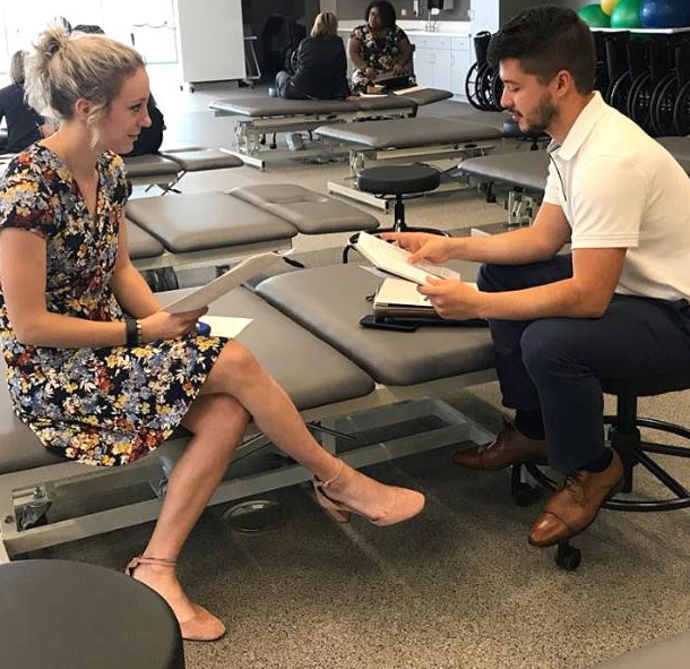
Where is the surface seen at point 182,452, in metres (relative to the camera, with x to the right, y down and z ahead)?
(-0.34, 0.25, 2.04)

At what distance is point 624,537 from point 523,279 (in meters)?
0.66

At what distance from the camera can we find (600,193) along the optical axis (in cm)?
193

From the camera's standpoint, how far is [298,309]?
2.61 meters

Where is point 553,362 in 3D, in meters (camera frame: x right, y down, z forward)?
(0.42, 0.06, 1.95)

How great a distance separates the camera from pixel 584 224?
1.96 metres

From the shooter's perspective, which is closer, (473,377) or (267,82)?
(473,377)

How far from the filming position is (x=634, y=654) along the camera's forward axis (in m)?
1.15

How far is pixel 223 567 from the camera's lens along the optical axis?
2207mm

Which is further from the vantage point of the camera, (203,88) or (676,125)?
(203,88)

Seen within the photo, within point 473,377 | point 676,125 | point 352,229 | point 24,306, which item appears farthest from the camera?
point 676,125

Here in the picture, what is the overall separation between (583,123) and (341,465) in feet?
2.95

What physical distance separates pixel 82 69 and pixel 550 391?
1.13m

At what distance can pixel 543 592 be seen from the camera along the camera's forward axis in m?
2.09

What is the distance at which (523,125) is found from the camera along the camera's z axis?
213 centimetres

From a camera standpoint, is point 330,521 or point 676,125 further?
point 676,125

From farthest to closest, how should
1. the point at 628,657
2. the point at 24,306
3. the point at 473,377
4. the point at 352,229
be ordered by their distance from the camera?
1. the point at 352,229
2. the point at 473,377
3. the point at 24,306
4. the point at 628,657

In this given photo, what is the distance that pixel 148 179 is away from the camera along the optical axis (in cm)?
496

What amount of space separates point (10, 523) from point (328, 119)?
5.53 meters

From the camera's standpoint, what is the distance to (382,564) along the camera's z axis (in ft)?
7.26

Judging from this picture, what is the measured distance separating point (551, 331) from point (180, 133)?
25.3ft

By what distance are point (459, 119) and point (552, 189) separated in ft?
13.7

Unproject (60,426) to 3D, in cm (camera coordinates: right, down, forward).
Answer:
(-58, 19, 196)
